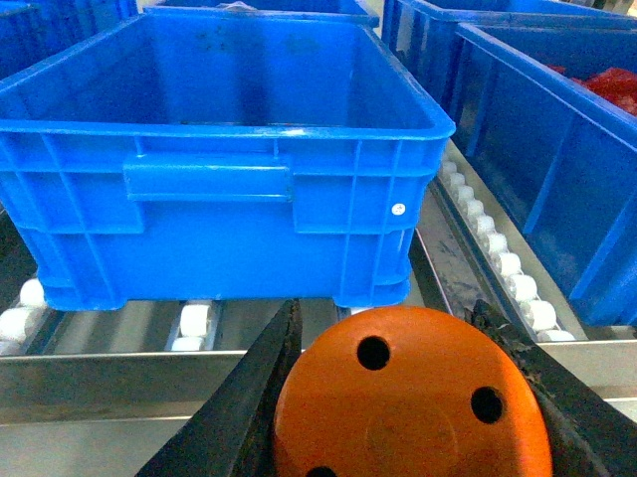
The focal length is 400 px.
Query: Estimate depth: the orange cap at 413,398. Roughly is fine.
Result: 0.07 metres.
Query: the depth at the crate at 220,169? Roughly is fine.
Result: 0.25 metres.
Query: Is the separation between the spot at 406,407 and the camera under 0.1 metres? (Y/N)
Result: Y.
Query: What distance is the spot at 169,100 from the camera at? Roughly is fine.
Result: 0.63 metres.
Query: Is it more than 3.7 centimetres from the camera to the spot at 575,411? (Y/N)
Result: Y.
